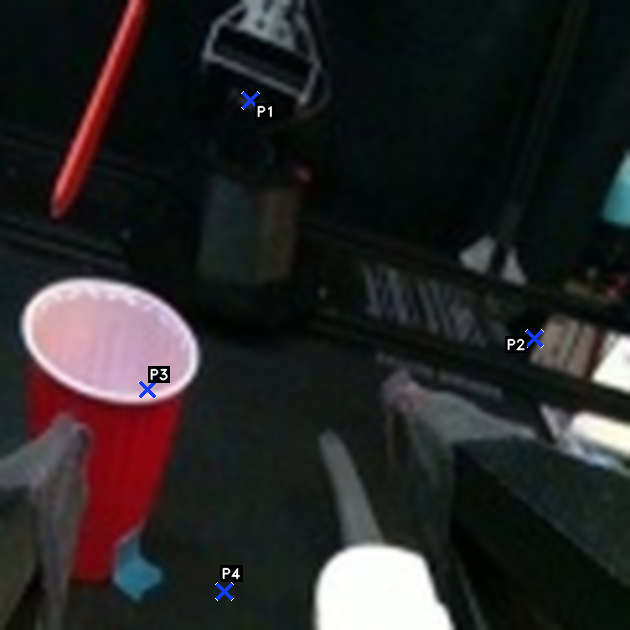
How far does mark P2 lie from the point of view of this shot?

0.996 metres

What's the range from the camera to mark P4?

0.497 metres

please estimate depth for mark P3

0.489 metres

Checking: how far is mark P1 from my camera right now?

0.735 metres

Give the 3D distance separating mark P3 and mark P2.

0.623 metres

